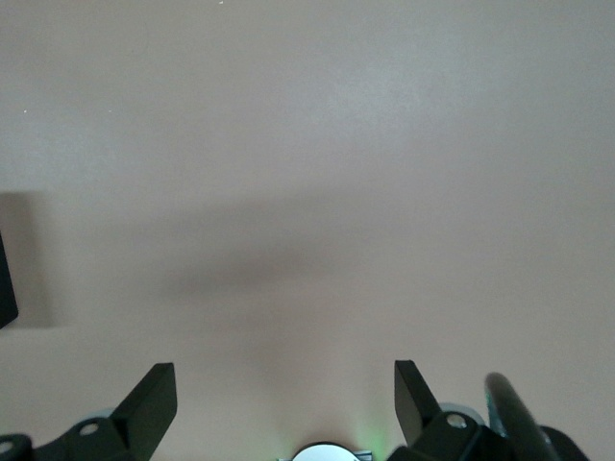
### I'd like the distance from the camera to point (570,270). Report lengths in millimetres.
617 mm

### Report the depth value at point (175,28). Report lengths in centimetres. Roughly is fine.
56 cm

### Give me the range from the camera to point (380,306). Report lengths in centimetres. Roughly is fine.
65 cm

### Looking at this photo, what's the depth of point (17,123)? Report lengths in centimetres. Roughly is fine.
60 cm

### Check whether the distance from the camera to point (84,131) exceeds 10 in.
yep

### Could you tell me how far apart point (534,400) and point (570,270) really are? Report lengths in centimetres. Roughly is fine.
25 cm

